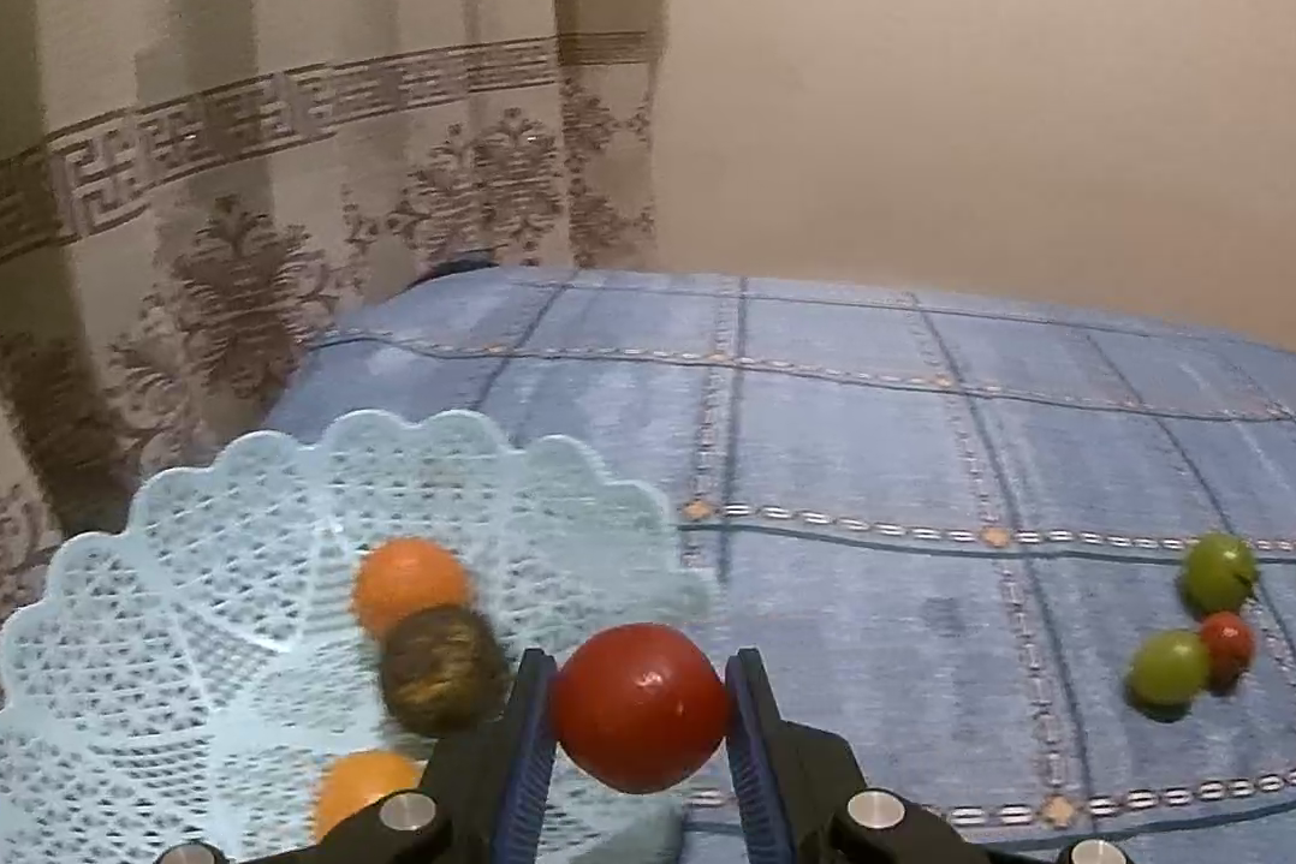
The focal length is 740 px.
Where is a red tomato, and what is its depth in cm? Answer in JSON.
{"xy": [640, 707], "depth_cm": 10.7}
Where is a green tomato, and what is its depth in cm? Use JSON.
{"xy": [1173, 663], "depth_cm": 19.7}
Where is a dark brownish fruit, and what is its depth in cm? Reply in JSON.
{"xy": [446, 674], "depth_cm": 19.4}
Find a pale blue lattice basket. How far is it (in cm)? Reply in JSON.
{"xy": [185, 674], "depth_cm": 21.1}
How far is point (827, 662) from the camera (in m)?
0.234
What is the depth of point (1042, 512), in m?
0.292
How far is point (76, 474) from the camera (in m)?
0.287
